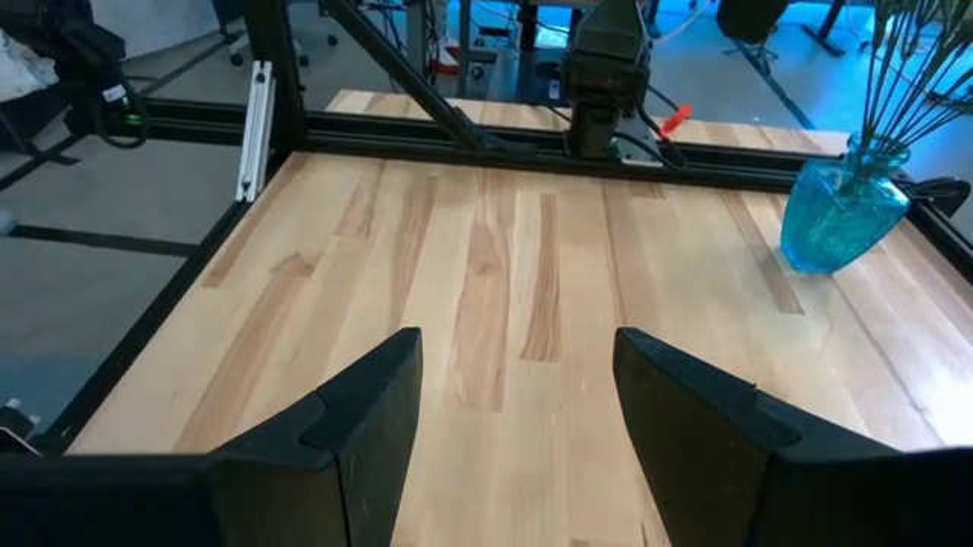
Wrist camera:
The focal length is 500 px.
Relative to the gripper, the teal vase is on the right.
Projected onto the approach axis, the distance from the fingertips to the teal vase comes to 32.0 cm.
